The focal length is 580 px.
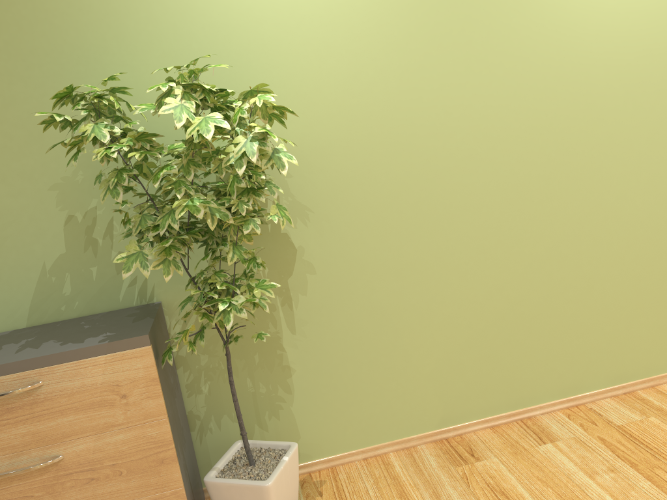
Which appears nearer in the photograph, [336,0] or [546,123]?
[336,0]

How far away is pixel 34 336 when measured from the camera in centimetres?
226

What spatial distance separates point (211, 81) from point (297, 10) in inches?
18.4

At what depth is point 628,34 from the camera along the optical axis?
2718mm

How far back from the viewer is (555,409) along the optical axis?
298cm

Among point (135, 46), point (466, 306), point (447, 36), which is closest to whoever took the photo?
point (135, 46)

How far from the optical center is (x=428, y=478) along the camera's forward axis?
2.59 metres

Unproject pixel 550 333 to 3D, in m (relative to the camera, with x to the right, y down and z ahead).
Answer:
(1.10, 0.42, 2.91)

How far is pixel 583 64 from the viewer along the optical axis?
270cm

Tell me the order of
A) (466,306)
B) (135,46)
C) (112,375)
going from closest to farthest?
(112,375), (135,46), (466,306)

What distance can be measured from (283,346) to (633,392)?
6.16 ft

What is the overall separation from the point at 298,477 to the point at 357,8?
6.61 feet

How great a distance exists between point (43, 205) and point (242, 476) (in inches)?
53.7

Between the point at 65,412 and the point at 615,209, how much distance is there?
2601 mm

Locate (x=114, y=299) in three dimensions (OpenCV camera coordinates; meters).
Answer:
(-0.94, 0.21, 2.48)

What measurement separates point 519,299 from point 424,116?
1017mm

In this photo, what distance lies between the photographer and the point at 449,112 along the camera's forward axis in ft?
8.59

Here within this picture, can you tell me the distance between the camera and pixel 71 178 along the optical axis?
2364mm

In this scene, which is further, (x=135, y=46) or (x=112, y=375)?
(x=135, y=46)

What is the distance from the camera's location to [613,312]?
2.96m

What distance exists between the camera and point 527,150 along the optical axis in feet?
8.93

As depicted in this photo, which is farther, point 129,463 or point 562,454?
point 562,454

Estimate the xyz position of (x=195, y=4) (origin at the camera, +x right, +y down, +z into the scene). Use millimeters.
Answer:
(-559, -994, 2342)
